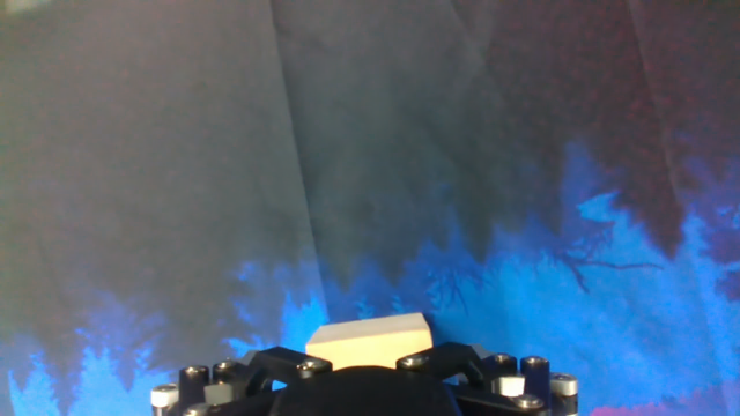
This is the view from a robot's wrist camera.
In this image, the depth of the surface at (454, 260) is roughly 296 millimeters.
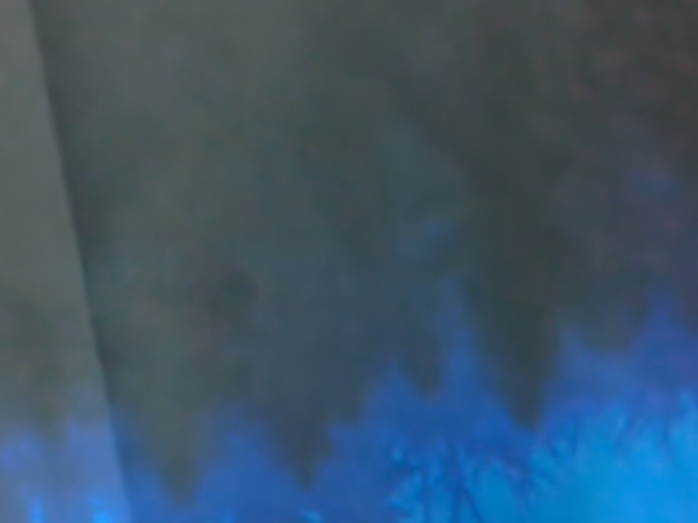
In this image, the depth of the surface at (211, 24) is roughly 297 millimeters.
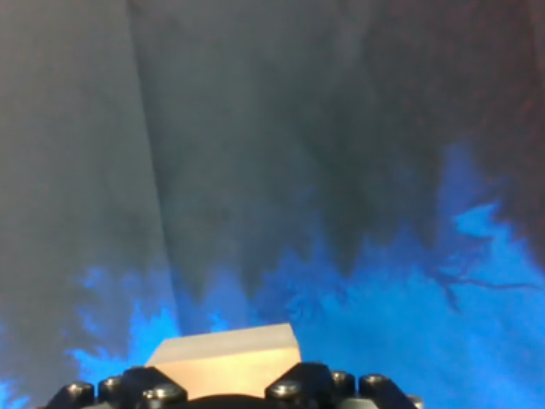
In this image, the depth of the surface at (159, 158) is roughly 333 millimeters.
